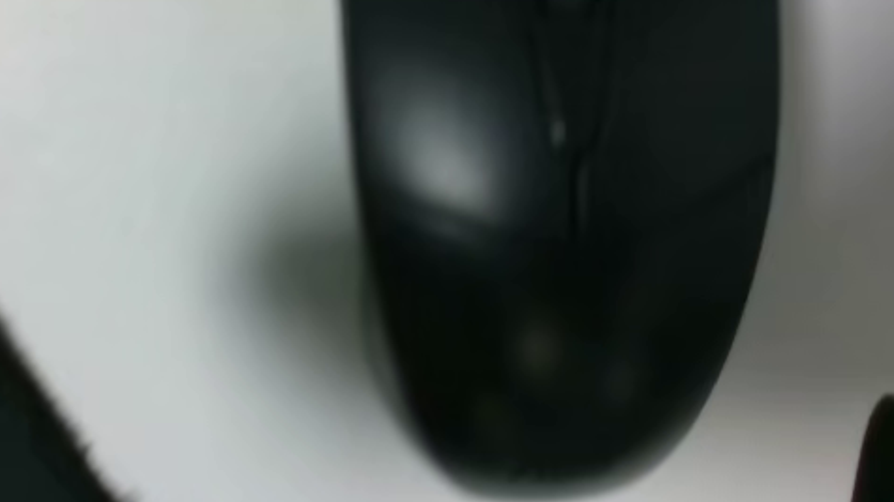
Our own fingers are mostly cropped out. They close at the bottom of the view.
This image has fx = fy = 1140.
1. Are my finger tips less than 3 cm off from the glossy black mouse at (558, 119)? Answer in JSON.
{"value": false}
